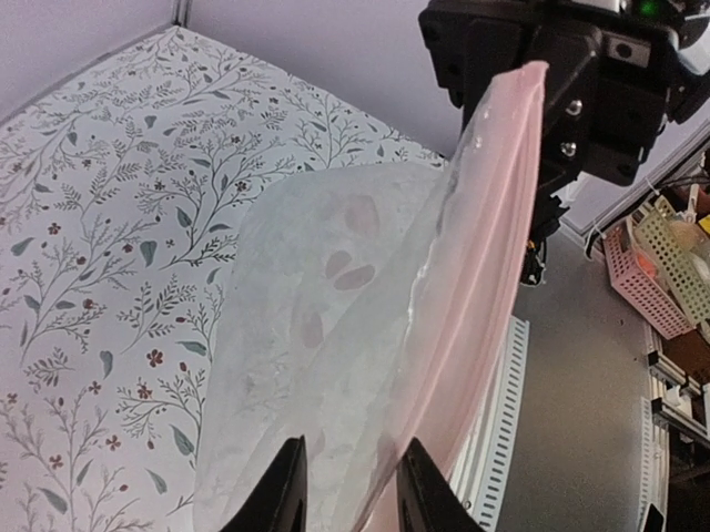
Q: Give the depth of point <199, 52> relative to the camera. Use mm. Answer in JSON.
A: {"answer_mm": 598}
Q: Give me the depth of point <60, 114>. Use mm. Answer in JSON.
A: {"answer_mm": 419}
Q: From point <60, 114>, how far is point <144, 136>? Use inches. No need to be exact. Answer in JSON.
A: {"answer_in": 6}
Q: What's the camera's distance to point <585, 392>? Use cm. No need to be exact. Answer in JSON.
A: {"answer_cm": 49}
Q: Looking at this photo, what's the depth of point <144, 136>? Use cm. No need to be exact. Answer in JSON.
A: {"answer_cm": 45}
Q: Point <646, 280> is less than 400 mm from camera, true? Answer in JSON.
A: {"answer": false}
